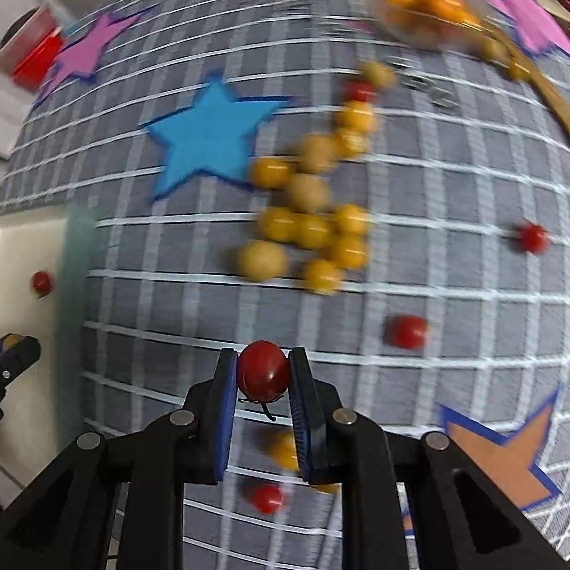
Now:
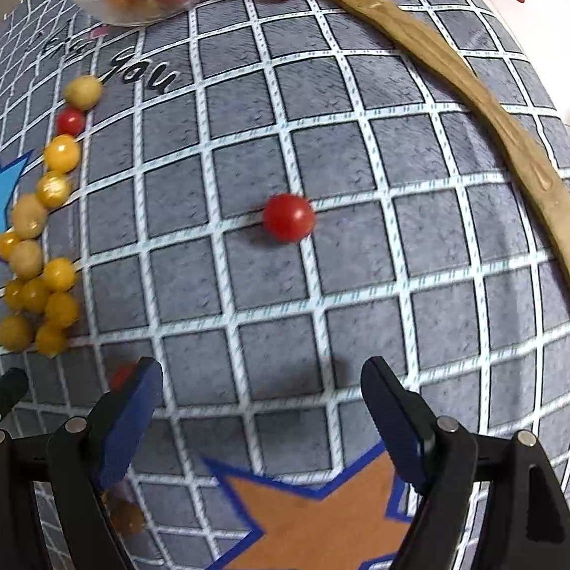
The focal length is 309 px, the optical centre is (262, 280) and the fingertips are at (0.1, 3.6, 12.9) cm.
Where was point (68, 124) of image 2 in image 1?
[359, 94]
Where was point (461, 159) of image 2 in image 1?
out of view
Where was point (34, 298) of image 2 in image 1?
[318, 232]
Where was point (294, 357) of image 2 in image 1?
[519, 330]
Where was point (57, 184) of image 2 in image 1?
[360, 140]
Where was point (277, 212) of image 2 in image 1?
[536, 233]
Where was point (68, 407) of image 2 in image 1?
[311, 350]
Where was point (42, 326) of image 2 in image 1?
[316, 264]
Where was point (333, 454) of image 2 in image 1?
[519, 407]
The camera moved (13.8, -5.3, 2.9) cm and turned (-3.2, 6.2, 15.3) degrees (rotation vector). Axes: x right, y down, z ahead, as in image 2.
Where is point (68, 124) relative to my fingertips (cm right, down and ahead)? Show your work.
Match in image 1: (359, 94)
Lens distortion: too large to triangulate
Estimated depth: about 14.7 cm
Right of the camera: about -12.1 cm
Down from the camera: about -9.8 cm
Offset = (right, down, depth) - fingertips = (-12.1, -9.8, 14.7) - (0.1, 3.6, 12.9) = (-12.2, -13.4, 1.8) cm
Between the fingers? no
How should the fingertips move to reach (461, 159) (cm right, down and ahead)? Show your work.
Match in image 1: out of view, so can't triangulate
Estimated depth: about 12.2 cm
Right of the camera: about 10.0 cm
Down from the camera: about -6.1 cm
Offset = (right, down, depth) - fingertips = (10.0, -6.1, 12.2) - (0.1, 3.6, 12.9) = (9.9, -9.7, -0.7) cm
Between the fingers? no
